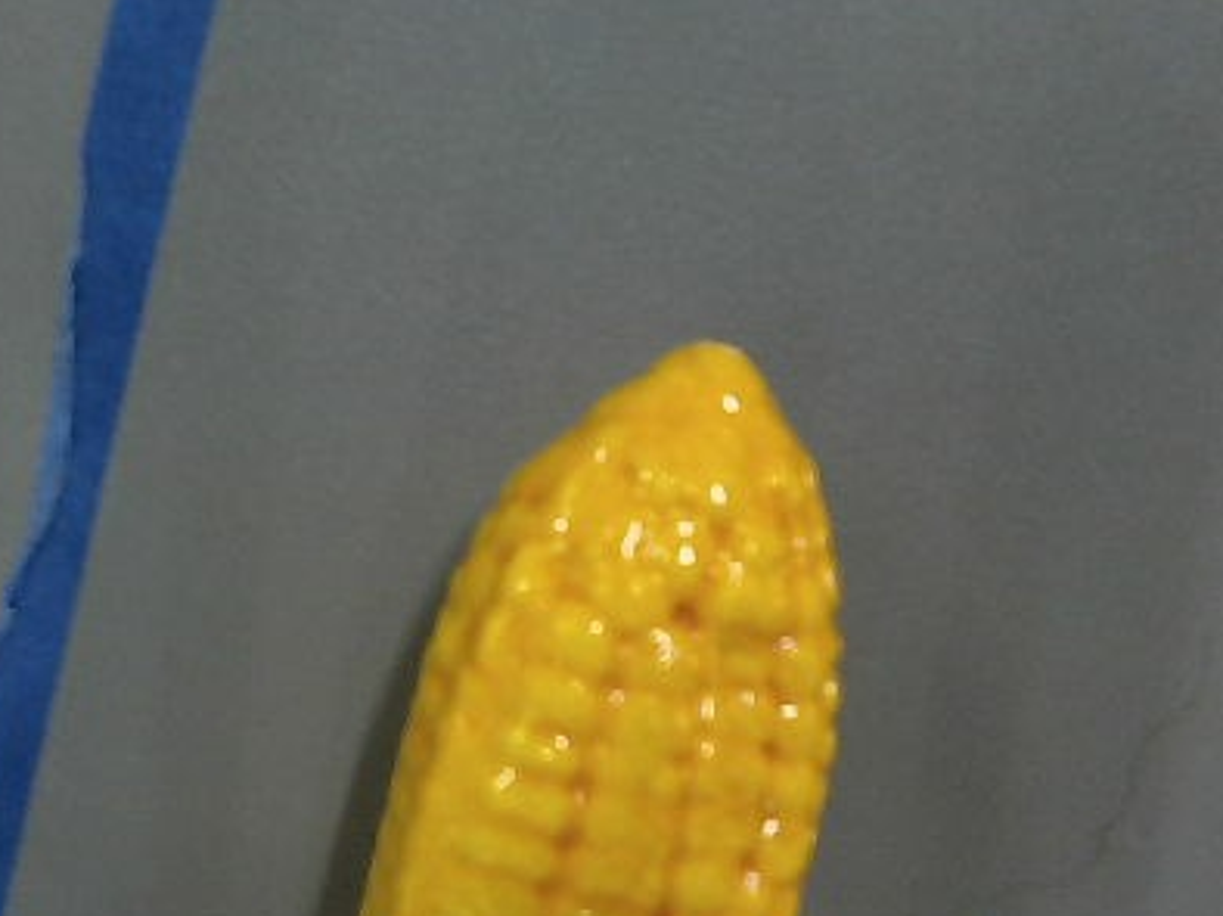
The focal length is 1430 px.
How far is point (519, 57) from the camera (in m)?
0.147
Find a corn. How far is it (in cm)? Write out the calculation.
Position in the image: (609, 774)
Edge pixels: (402, 752), (811, 845)
Apparent span = √((811 - 402)² + (845 - 752)²) = 419 px
Actual span ≈ 3.6 cm
Depth = focal length × actual span / apparent span = 1430 × 3.6 / 419 = 12.3 cm
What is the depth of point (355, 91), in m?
0.147
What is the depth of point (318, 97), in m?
0.147
